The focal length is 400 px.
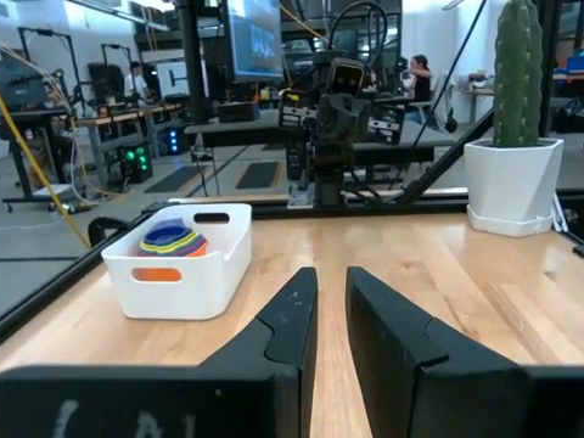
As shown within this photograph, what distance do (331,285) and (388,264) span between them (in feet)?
0.324

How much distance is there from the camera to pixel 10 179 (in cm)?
516.8

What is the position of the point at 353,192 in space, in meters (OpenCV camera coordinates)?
(0.122, -0.052, 0.785)

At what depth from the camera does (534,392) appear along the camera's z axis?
35 mm

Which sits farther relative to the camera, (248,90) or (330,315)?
(248,90)

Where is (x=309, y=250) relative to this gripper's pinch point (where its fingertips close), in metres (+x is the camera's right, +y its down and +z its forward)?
(0.016, 0.028, 0.502)

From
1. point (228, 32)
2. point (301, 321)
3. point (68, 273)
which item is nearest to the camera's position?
point (301, 321)

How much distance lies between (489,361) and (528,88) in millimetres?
652

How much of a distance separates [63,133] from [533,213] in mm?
4840

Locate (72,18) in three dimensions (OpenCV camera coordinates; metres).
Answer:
(-2.804, -2.553, 5.035)

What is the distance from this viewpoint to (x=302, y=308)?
0.260ft

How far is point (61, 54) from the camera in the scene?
196.77 inches

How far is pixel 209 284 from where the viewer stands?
16.82 inches

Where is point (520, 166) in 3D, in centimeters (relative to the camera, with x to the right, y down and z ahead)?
(33.7, -7.8, 57.6)

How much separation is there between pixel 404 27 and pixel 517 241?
15.846 ft

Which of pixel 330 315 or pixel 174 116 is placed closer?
pixel 330 315

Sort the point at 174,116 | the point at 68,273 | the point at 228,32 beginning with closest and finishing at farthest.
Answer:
the point at 68,273
the point at 228,32
the point at 174,116

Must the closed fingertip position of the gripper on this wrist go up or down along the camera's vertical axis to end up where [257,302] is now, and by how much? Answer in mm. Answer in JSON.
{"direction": "down", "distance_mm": 80}

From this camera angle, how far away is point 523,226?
0.600 meters

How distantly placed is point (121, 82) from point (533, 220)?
5378mm

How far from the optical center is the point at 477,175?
630 millimetres

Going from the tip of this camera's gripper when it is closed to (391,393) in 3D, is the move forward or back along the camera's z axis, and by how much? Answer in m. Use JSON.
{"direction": "back", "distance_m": 0.039}

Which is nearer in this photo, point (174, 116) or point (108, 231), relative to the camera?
point (108, 231)

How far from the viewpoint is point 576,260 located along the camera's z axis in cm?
51.7

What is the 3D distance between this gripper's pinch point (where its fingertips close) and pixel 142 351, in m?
0.349

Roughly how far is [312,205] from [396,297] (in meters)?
0.685

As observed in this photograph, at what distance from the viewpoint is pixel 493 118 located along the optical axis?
0.629 meters
